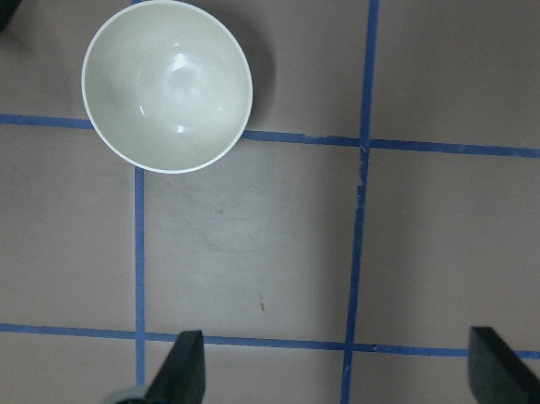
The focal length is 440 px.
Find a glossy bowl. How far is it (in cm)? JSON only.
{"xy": [167, 85], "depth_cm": 44.4}
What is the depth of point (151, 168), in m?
0.412
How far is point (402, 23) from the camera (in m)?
0.431
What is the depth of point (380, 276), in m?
0.497
